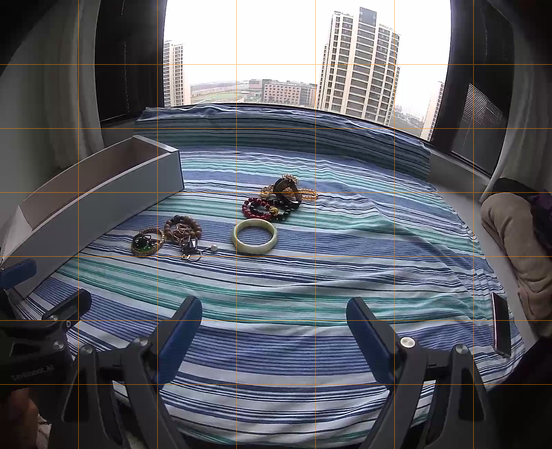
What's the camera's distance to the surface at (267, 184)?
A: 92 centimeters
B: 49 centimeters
B

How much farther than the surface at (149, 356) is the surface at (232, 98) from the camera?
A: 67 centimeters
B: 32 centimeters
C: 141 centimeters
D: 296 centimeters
A

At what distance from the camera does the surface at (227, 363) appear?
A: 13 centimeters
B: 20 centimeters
B

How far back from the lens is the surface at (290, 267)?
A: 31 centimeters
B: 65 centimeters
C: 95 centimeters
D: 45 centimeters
A

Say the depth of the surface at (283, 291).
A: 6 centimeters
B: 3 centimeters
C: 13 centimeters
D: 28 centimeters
D

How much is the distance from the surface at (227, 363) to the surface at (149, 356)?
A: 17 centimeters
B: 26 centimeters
A

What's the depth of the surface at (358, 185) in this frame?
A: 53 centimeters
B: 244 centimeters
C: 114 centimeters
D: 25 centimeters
A

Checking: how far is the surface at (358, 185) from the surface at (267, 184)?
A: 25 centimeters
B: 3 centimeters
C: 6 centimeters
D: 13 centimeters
A

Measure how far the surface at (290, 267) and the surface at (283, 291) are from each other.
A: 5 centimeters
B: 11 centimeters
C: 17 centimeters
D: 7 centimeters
A

